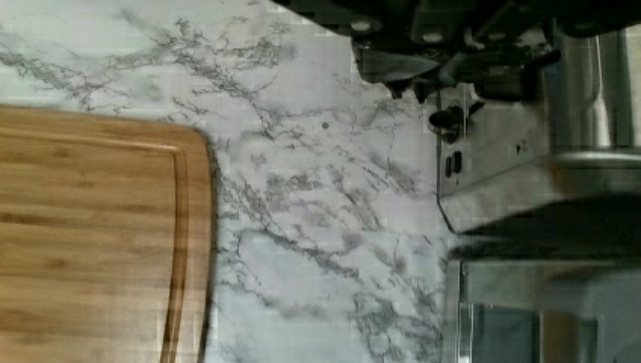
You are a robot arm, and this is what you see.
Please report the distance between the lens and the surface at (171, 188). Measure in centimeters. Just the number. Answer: 35.5
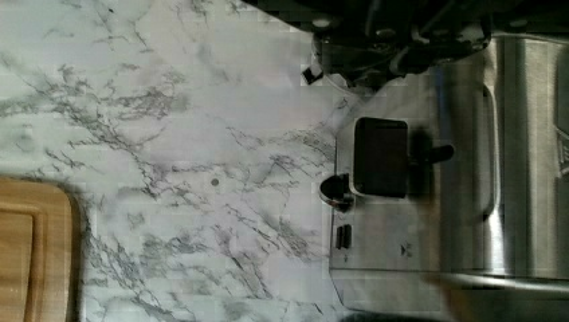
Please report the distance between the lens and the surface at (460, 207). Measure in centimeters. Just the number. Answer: 18.2
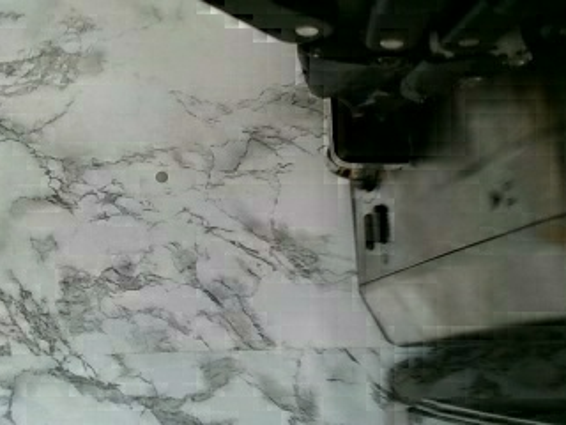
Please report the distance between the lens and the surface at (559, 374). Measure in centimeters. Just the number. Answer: 28.4
